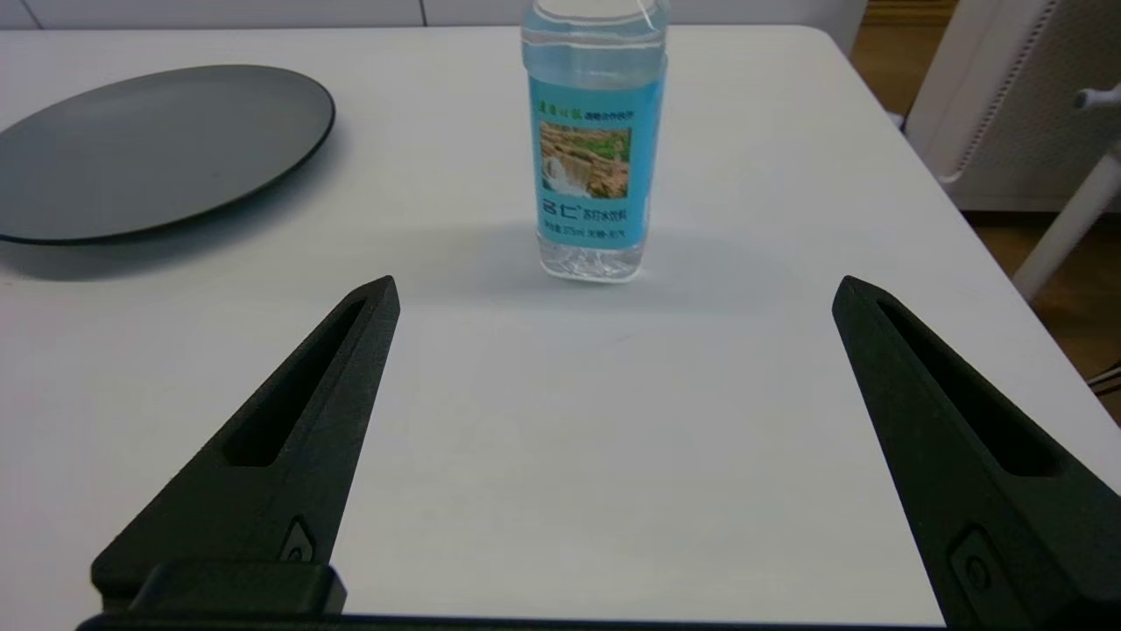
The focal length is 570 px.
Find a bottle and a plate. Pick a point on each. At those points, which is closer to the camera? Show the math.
Bottle: pixel (593, 40), depth ≈ 20.8 cm
Plate: pixel (169, 143), depth ≈ 39.0 cm
Compare the depths: 20.8 < 39.0
Closer to the camera: bottle
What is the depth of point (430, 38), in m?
0.538
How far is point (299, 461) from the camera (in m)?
0.079
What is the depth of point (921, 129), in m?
1.251
